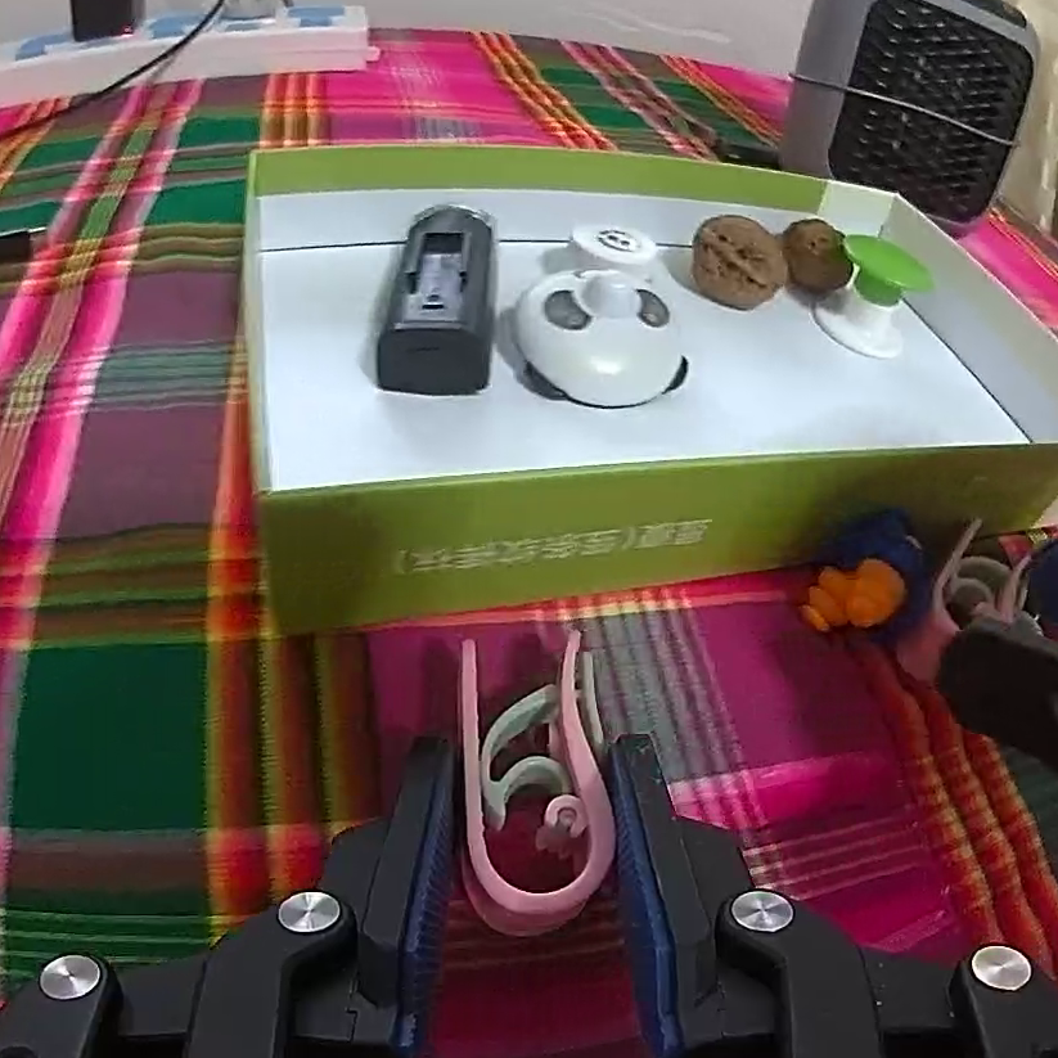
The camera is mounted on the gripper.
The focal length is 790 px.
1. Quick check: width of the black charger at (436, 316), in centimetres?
2.7 centimetres
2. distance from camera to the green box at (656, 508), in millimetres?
139 millimetres
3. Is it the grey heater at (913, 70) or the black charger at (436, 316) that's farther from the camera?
the grey heater
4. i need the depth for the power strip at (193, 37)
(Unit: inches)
12.9 inches
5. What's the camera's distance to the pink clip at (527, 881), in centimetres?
11.8 centimetres
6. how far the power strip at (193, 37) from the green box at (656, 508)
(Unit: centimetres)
38.3 centimetres
